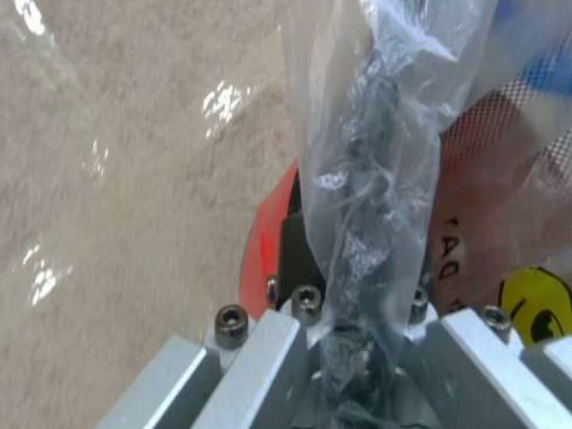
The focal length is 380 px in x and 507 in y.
From this vantage point, how far off is the point at [127, 46]? Somewhere near 46.8 cm.
What's the distance from my viewpoint to the point at [61, 96]? About 44.3 cm.
How far back from the lens is the point at [56, 307]? 40.3 cm or so.
Can you tell how far the point at [132, 134] is from the camera? 45.0 cm from the camera.
How much is the distance from the point at [90, 130] to the point at [84, 185]? I get 5.0 cm.
If I'm looking through this camera, how far away is the point at [90, 130]? It's roughly 44.2 cm from the lens.
Are the camera and the point at [84, 185] less than 100 cm apart? Answer yes or no. yes
